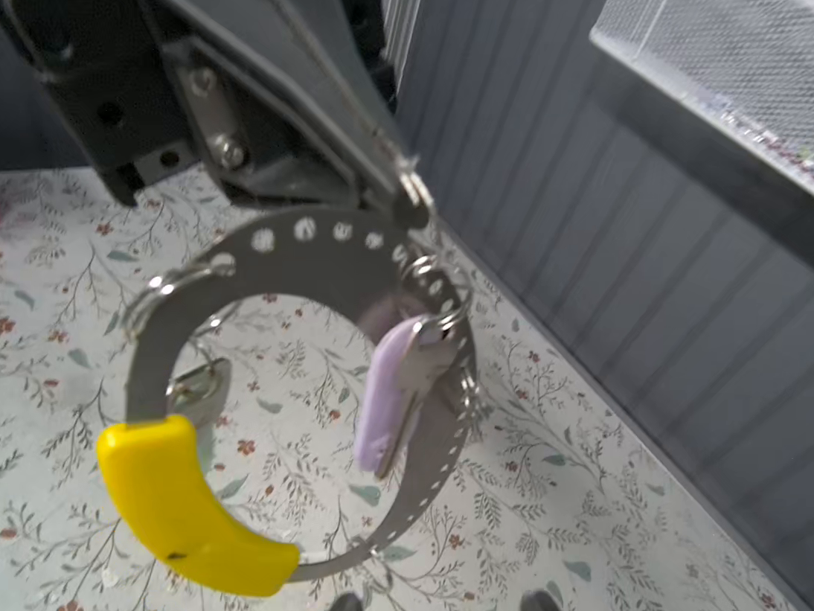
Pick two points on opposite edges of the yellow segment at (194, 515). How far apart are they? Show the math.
True size ≈ 4.6 cm
Edges: (117, 425), (262, 595)
Apparent size = √((262 - 117)² + (595 - 425)²) = 223 px
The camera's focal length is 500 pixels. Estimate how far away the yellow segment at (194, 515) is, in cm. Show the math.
Distance = focal length · true size / apparent size = 500 · 4.6 / 223 = 10.3 cm
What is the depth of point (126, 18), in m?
0.121
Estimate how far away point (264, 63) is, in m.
0.111
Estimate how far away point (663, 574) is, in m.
0.534
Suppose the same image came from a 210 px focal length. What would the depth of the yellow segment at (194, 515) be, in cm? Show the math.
Distance = focal length · true size / apparent size = 210 · 4.6 / 223 = 4.3 cm
